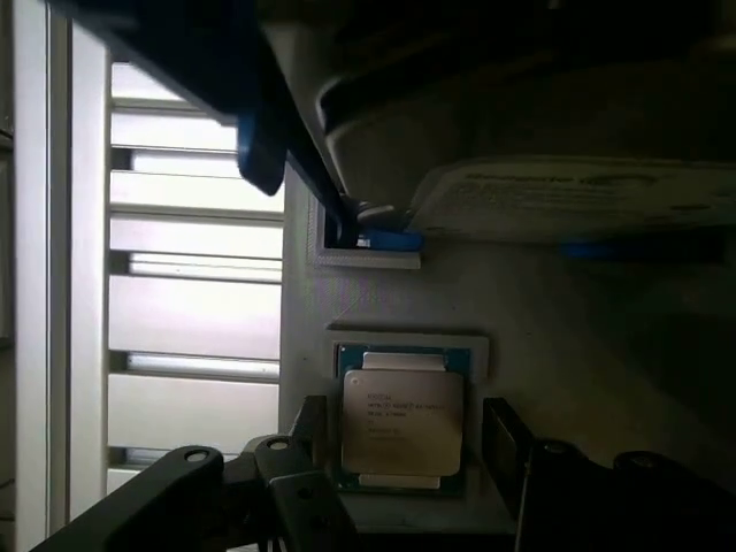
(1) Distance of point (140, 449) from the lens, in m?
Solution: Estimated at 0.184 metres.
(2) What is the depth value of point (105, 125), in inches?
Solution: 6.8 inches or so.
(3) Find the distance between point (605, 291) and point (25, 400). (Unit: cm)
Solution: About 22.9 centimetres apart.
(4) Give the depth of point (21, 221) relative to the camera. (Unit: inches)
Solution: About 6.8 inches from the camera.
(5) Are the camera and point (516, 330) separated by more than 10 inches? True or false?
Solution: False
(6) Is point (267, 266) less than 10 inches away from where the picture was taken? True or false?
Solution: True
